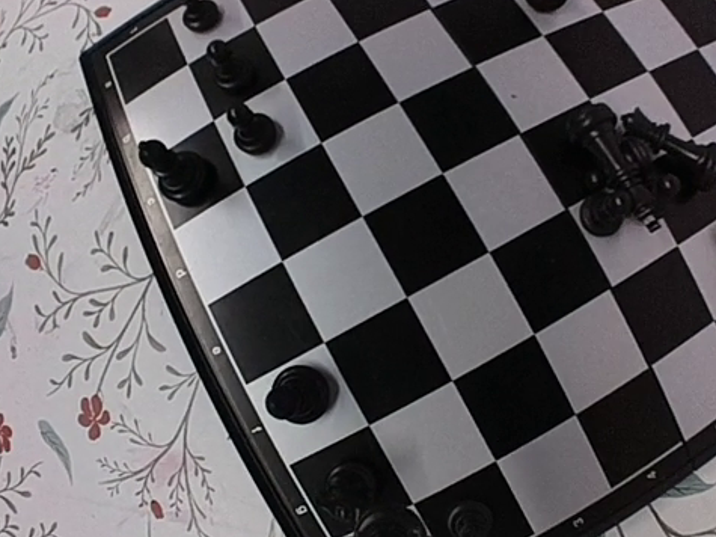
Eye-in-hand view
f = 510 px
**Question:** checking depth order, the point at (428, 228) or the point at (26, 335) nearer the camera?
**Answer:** the point at (428, 228)

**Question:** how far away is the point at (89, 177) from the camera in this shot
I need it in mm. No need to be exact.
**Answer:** 211 mm

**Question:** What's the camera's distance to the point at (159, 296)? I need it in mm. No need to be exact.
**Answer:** 199 mm

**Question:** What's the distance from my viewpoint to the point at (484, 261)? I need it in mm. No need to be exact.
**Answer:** 169 mm

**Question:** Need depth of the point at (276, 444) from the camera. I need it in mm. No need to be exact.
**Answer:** 169 mm

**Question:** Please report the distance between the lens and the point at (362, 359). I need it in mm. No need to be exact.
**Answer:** 169 mm

